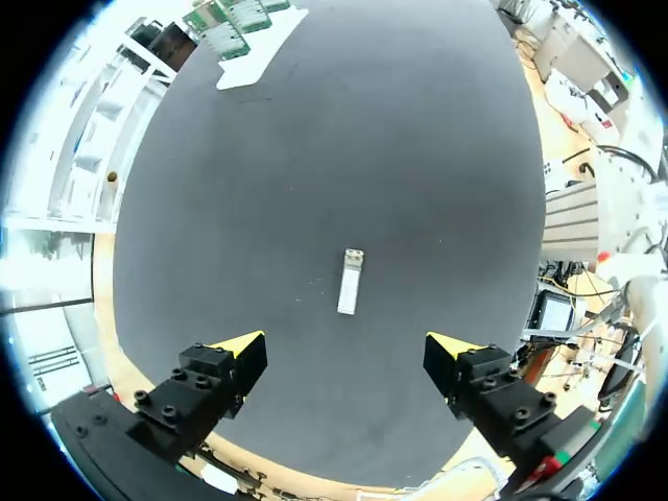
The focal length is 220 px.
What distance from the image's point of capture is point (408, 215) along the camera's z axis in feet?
0.618

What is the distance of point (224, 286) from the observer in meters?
0.212

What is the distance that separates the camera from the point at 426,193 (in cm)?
18.6

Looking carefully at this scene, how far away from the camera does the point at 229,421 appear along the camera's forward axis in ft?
0.690

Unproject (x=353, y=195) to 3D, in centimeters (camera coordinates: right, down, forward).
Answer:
(0.8, -5.4, 19.6)

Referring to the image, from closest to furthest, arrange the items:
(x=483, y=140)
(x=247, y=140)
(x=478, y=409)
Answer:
(x=478, y=409), (x=483, y=140), (x=247, y=140)

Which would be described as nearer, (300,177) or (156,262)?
(300,177)

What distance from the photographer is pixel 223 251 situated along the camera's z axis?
0.214 meters

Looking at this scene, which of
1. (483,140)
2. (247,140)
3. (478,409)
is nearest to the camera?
(478,409)

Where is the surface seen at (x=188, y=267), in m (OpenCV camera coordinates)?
(-0.192, 0.015, 0.221)

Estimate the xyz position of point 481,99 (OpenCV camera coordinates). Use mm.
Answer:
(166, -188, 175)

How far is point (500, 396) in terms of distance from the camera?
47 mm

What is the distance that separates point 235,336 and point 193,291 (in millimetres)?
78

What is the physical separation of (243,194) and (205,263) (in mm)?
91

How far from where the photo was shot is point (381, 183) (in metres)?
0.192

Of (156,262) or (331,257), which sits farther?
(156,262)

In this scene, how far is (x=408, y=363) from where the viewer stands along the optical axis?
0.185m

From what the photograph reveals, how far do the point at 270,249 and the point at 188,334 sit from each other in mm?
171

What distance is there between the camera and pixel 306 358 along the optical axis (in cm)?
19.8

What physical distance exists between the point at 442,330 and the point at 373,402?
0.102m

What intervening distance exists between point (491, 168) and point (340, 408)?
296 mm

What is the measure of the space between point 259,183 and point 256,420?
0.287m

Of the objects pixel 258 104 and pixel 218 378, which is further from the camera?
pixel 258 104
